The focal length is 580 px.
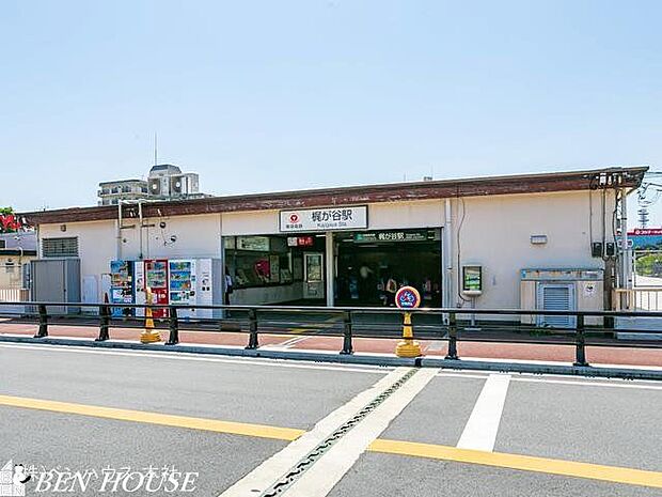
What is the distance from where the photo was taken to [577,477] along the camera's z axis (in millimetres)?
4957

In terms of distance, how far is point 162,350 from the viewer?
12.6m

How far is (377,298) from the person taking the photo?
80.5 ft

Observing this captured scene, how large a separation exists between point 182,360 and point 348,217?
731 cm

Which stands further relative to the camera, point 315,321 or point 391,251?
point 391,251

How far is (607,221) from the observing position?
566 inches

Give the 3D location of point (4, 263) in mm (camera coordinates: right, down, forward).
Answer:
(-16599, 761, 29500)

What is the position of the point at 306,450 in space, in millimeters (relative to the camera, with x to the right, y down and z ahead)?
(-235, 1977, 5680)

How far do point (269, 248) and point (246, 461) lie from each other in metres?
17.9

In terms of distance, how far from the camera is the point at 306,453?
5582mm

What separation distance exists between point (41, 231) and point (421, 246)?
14856mm

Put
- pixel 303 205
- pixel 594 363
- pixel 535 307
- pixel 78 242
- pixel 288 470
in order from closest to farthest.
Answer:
1. pixel 288 470
2. pixel 594 363
3. pixel 535 307
4. pixel 303 205
5. pixel 78 242

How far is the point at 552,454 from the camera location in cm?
554

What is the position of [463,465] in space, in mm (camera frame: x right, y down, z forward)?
(1203, 1961, 5246)

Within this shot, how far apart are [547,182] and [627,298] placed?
3.37 meters

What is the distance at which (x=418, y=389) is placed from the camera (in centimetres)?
838

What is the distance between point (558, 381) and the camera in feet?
29.3

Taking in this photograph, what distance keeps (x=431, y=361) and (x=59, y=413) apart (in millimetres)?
6017

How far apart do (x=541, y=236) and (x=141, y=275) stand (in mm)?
12184

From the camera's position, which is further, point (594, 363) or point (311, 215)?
point (311, 215)

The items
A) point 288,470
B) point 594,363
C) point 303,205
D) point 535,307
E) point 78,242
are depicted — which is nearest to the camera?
point 288,470

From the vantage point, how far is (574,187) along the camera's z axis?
565 inches
